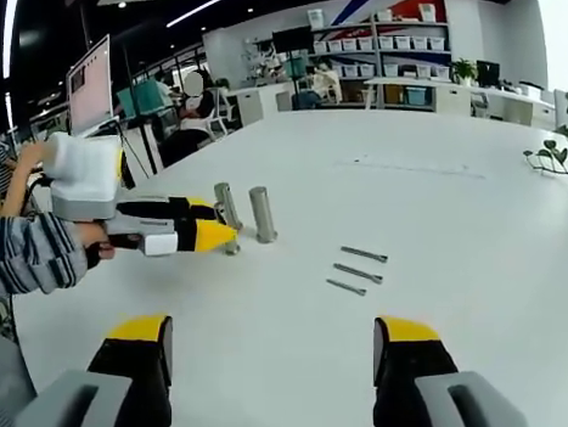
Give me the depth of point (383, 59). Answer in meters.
About 4.175 m.
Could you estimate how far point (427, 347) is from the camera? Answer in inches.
About 4.0 in.
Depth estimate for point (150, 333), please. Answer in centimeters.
About 11.2 cm.
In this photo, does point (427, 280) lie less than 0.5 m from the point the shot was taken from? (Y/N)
Y.
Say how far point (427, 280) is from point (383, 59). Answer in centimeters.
About 536.7 cm.
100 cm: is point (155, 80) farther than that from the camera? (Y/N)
Y.
